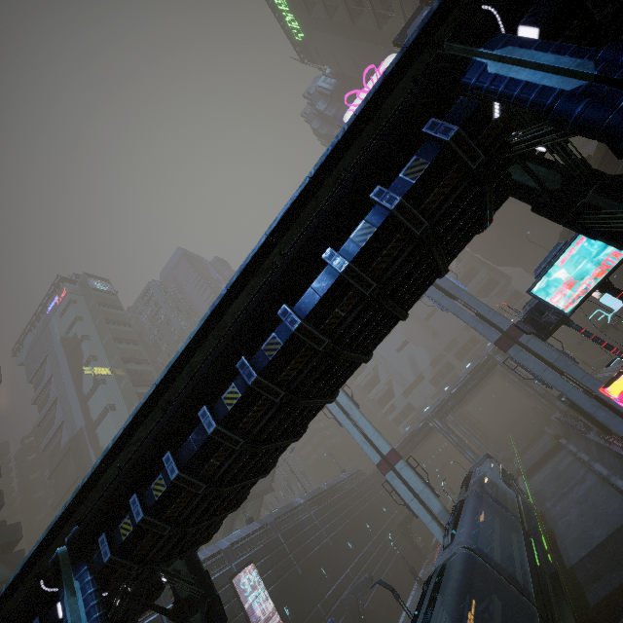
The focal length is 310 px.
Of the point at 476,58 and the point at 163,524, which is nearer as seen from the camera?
the point at 476,58

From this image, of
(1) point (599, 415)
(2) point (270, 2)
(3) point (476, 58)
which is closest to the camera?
(3) point (476, 58)

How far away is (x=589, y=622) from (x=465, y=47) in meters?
22.8

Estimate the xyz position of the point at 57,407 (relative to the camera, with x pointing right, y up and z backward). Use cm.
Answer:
(-4895, -1851, -6012)

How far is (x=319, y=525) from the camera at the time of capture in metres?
33.1

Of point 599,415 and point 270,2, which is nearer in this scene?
point 599,415

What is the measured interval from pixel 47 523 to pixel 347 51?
5004 inches

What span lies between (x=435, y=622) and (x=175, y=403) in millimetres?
29783

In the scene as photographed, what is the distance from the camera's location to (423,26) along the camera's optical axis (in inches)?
199

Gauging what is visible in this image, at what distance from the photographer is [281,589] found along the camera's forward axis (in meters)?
24.7

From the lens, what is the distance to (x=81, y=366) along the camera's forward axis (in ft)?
194

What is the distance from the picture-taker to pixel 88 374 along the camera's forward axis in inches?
2148

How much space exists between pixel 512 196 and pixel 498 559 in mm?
14703

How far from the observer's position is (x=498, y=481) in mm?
24297

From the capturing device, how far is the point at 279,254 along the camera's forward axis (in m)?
6.01

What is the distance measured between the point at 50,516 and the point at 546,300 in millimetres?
114701

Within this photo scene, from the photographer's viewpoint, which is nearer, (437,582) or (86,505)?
(86,505)

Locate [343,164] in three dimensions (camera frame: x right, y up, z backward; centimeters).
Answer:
(59, 273, -581)

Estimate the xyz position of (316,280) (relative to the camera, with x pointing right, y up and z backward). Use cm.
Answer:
(10, 56, -573)

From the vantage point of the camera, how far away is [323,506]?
35.9 m

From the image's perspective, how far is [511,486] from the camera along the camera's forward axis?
25438 millimetres

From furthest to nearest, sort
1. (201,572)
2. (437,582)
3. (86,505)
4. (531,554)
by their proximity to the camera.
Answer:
1. (531,554)
2. (437,582)
3. (201,572)
4. (86,505)

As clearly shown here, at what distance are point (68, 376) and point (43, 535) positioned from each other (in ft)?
223
